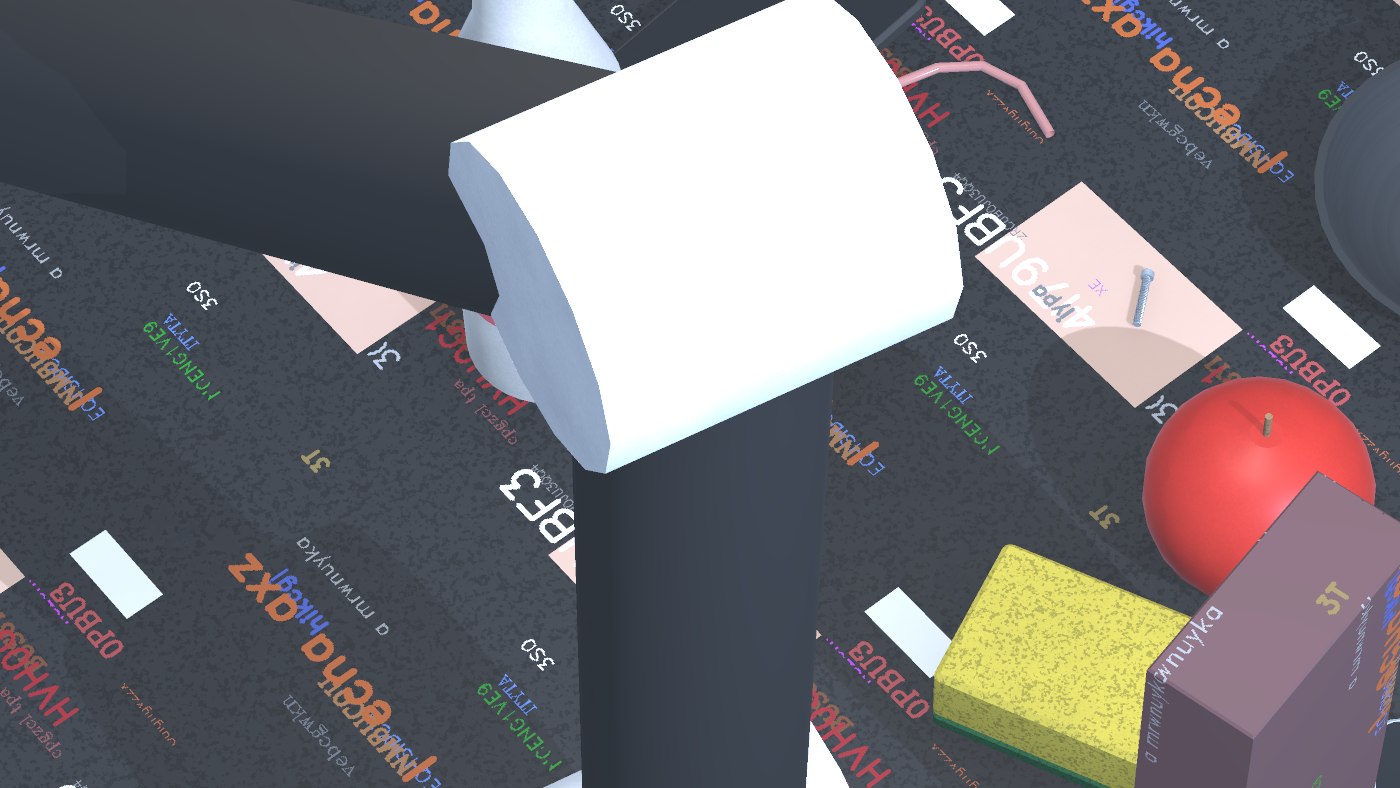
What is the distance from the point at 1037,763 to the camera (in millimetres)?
1519

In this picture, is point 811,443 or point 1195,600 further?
point 1195,600

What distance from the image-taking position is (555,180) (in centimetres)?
100.8

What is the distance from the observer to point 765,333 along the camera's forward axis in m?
1.019

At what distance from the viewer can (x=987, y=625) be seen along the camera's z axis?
1.516 m

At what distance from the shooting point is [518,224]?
3.322 feet

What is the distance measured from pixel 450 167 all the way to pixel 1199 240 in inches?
24.76

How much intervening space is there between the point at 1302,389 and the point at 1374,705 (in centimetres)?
14.5

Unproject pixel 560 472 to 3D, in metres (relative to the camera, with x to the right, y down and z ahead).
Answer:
(-0.047, 0.027, 1.591)

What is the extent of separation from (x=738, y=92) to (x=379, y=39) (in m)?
0.114

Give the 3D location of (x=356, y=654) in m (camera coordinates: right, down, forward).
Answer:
(-0.114, 0.086, 1.553)

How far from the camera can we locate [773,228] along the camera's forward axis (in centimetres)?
101.0

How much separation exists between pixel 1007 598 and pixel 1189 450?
7.6 cm

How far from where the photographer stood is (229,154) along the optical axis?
1.106 meters

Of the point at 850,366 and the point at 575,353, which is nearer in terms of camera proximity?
the point at 575,353

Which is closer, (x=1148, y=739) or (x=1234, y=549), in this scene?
(x=1148, y=739)

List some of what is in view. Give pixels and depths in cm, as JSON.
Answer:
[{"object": "sponge", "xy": [1053, 669], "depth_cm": 150.7}]

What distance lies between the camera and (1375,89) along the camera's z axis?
163.4cm
